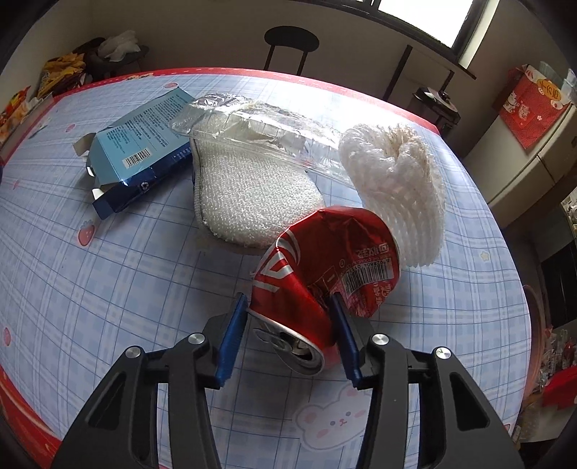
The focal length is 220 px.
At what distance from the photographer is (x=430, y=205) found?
116 millimetres

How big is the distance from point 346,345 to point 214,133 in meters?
0.165

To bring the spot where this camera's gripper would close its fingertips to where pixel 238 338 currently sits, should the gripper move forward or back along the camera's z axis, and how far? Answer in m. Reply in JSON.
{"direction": "back", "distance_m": 0.038}

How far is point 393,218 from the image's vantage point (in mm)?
129

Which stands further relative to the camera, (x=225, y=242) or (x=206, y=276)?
(x=206, y=276)

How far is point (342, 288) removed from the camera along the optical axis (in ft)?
0.417

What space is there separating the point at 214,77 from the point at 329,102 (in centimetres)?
22.2

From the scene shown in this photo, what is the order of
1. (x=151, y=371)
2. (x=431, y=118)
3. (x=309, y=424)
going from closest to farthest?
(x=151, y=371) < (x=309, y=424) < (x=431, y=118)

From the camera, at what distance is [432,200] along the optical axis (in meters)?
0.115

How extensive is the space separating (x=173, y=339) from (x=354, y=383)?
12.9cm

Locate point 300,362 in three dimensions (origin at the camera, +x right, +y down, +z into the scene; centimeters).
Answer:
(0.7, 6.3, 10.2)

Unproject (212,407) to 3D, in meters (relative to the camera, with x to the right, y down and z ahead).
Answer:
(-0.052, 0.117, 0.116)

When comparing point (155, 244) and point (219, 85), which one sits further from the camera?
point (219, 85)

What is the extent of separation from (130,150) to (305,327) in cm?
23.5

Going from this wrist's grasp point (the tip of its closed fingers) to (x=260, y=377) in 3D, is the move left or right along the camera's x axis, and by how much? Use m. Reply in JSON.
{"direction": "left", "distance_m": 0.020}

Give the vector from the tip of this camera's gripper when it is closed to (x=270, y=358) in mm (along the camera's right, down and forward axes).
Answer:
(-13, 47, 11)

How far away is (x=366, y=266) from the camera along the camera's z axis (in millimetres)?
128

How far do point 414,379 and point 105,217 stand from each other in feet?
0.805

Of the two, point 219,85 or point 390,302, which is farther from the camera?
point 219,85

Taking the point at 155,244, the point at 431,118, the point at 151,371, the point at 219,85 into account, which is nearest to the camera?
the point at 151,371

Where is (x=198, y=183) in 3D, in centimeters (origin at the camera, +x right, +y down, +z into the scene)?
(-6.2, -4.0, 14.4)

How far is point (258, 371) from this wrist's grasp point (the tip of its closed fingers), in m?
0.059

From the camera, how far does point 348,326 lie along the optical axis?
0.087 metres

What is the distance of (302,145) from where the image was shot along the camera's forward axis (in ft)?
0.544

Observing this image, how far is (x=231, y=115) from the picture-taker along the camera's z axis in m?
0.155

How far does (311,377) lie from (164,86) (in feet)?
1.597

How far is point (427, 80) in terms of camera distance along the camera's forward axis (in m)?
0.858
